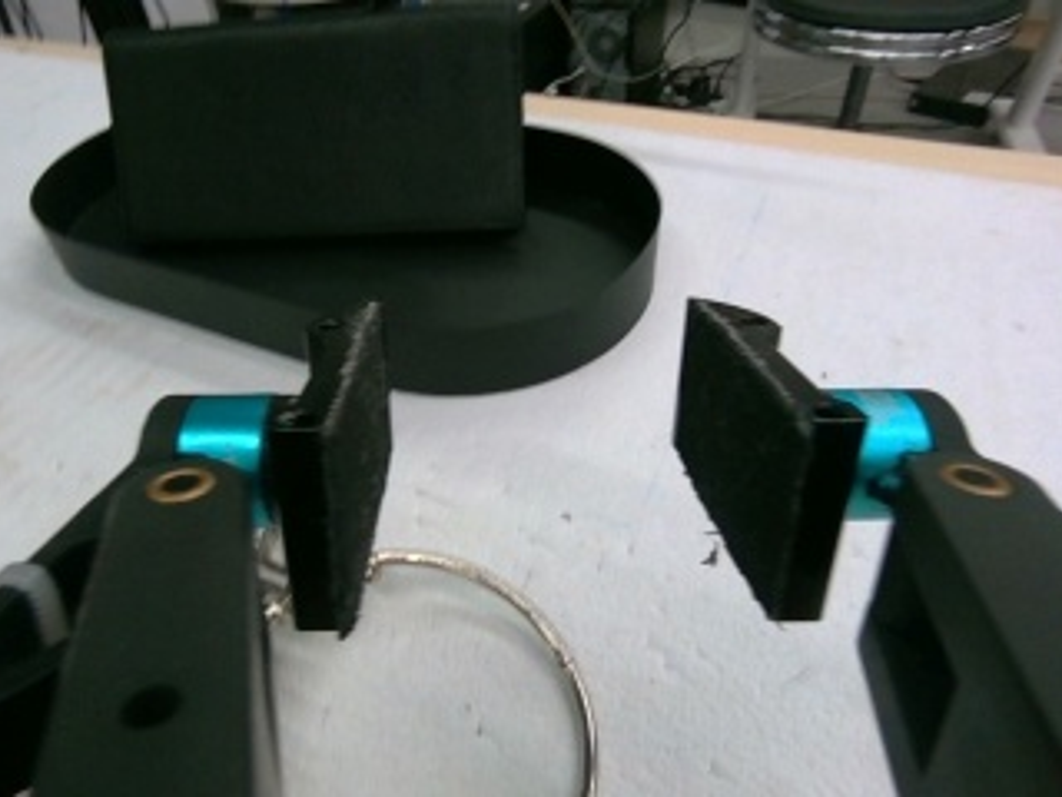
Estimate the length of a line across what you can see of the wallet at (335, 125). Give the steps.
Actual size ≈ 18.2 cm
Edge pixels: (115, 138), (519, 115)
Size in the image = √((519 - 115)² + (138 - 115)²) = 405 px
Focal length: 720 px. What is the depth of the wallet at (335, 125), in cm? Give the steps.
Distance from the camera = focal length · actual size / size in the image = 720 · 18.2 / 405 = 32.4 cm
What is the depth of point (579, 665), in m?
0.178
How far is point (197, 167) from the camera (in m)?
0.321
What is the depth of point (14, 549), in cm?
21.8
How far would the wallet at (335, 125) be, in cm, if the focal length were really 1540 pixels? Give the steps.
Distance from the camera = focal length · actual size / size in the image = 1540 · 18.2 / 405 = 69.2 cm
